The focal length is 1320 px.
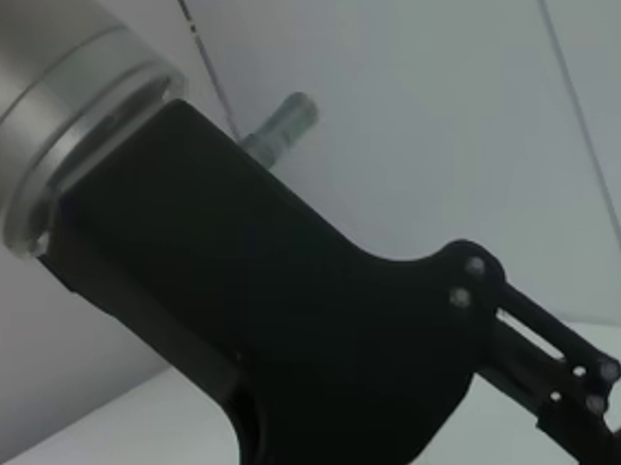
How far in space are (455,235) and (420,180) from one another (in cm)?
4.1

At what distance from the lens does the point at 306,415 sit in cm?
24.8

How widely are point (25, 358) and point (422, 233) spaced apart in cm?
31.3

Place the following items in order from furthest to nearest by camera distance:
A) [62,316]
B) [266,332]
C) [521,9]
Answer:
[62,316]
[521,9]
[266,332]

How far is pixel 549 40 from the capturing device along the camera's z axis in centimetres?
66.5

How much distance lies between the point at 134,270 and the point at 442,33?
51.2 cm

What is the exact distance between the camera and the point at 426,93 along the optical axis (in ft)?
2.556

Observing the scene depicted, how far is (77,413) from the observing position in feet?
3.287

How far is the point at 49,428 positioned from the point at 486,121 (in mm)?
434

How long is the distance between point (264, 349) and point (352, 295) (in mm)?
20

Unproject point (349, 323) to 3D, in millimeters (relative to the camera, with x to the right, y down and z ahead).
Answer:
(7, 17, 253)

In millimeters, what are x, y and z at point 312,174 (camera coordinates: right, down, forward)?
(2, -41, 953)

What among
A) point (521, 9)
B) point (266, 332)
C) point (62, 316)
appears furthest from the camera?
point (62, 316)

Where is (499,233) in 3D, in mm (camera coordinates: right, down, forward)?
(112, 0, 784)

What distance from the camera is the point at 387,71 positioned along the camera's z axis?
80.4 centimetres

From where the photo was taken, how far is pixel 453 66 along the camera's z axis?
745 millimetres

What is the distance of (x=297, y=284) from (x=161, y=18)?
774mm

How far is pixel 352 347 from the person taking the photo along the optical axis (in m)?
0.252

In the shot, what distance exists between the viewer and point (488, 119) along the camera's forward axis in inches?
29.11

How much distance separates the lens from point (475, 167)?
2.534ft

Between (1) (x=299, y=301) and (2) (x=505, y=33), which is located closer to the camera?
(1) (x=299, y=301)

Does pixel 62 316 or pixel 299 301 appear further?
pixel 62 316
